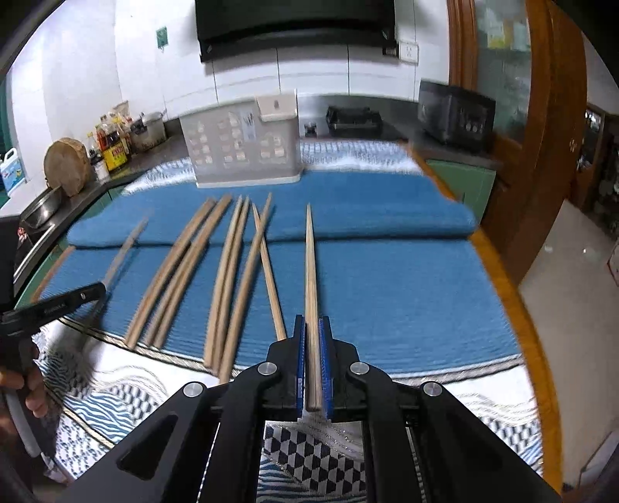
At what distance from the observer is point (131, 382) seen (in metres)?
0.140

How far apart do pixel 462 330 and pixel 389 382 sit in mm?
141

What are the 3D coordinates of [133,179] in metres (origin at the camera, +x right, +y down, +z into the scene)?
(-0.673, -0.322, 0.692)

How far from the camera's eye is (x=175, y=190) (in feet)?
1.273

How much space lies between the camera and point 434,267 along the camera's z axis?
21.6cm

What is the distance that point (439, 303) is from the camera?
0.185m

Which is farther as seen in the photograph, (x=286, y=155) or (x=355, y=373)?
(x=286, y=155)

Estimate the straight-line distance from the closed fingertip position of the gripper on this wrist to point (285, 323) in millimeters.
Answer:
59

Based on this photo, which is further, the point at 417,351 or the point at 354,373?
the point at 417,351

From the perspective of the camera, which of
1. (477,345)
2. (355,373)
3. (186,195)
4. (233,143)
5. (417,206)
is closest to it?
(355,373)

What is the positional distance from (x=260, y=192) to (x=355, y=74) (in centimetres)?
97.0

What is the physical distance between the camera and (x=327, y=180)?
1.160 ft

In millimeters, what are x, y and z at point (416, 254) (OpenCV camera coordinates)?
(113, -10, 232)

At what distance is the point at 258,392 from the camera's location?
0.064 metres

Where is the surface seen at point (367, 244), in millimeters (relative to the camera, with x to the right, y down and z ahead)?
(62, -20, 245)

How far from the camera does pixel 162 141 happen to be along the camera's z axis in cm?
95.7

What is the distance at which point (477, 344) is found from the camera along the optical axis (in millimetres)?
150

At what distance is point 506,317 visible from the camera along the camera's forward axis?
162 millimetres

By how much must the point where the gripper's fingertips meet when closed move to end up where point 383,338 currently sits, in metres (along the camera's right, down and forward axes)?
(0.055, 0.020, 0.038)

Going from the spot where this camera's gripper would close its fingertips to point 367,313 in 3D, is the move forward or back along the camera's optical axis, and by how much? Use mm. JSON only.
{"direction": "forward", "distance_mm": 56}

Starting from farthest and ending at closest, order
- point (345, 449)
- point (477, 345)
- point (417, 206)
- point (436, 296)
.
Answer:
point (417, 206), point (436, 296), point (477, 345), point (345, 449)

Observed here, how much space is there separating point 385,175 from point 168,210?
1.184ft

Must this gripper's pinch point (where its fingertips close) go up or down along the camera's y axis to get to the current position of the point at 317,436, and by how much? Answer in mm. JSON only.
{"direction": "down", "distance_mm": 71}

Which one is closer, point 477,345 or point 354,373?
point 354,373

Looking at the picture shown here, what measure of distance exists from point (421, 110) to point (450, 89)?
0.203m

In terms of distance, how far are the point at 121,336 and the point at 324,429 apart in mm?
203

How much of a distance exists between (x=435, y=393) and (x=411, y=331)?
11.8 centimetres
